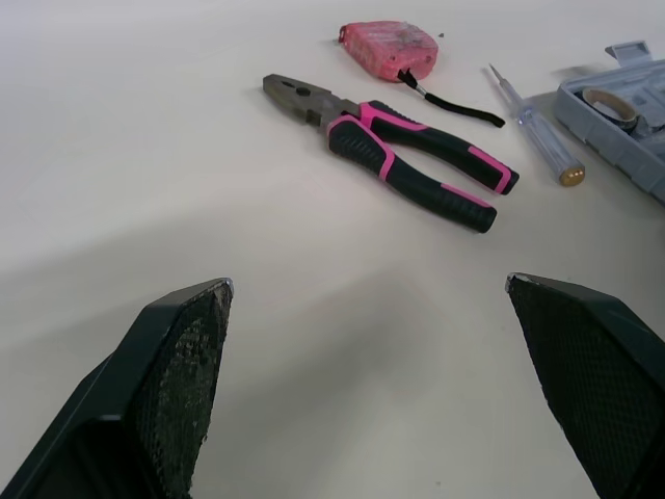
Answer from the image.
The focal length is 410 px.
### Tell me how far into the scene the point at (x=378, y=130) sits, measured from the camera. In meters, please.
0.229 m

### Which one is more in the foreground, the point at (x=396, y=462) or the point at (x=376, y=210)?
the point at (x=396, y=462)

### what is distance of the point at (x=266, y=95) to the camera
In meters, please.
0.234 m

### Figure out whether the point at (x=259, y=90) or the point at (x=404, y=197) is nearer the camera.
the point at (x=404, y=197)

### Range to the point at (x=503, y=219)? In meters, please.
0.204 m

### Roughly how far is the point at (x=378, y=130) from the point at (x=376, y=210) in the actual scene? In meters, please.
0.060 m

